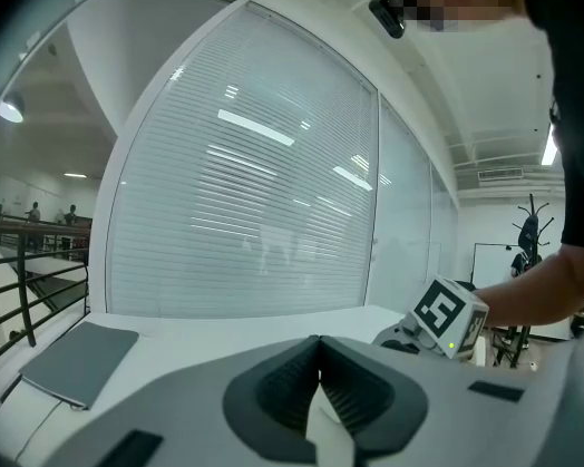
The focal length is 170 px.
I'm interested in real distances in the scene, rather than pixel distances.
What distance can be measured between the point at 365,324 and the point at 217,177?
0.743 meters

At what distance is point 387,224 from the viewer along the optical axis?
946 mm

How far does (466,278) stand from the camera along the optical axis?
6.980ft

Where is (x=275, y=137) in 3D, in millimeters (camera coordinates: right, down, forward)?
(-68, -367, 611)

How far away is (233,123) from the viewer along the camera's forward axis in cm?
53.5

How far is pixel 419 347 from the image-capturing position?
0.507ft

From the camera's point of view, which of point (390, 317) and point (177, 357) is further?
point (390, 317)

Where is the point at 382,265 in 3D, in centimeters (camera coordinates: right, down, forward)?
(54.9, 19.1, 91.2)

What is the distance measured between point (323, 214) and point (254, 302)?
0.446m

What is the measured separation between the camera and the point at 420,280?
1263mm

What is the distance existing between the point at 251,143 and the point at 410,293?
1.525 m

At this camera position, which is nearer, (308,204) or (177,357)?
(177,357)

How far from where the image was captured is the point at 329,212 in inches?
28.54

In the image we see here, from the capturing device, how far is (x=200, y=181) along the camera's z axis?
0.488 m

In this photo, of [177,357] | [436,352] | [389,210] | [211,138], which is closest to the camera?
[436,352]

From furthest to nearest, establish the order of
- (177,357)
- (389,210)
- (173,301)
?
(389,210) → (173,301) → (177,357)

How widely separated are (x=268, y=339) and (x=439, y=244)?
2235mm

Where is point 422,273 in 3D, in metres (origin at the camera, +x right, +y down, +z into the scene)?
(1.253, 0.368, 1.293)

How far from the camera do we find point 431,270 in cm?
143.9

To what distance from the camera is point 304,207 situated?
66.6cm

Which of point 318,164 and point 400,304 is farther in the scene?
point 400,304

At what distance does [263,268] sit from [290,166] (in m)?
0.393

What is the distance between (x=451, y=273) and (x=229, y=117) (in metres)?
3.603
